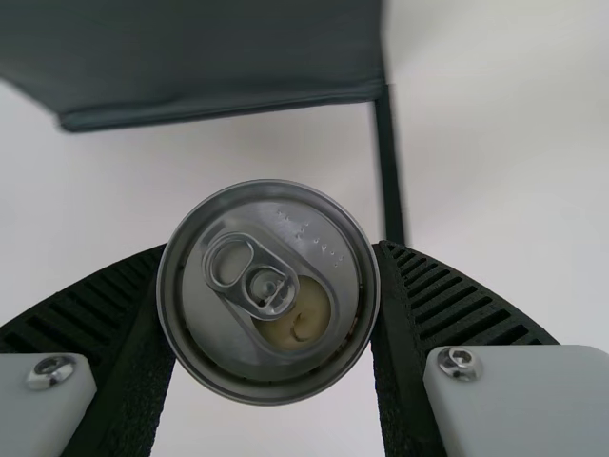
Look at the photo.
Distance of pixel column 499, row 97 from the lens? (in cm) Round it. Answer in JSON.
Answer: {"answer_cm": 30}
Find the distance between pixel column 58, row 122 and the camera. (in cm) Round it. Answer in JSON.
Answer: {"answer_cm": 33}
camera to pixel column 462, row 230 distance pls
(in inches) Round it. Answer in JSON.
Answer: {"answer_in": 11}
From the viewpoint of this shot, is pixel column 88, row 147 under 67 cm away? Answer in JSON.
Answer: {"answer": true}
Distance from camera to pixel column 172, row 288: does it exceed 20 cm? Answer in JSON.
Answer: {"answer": false}
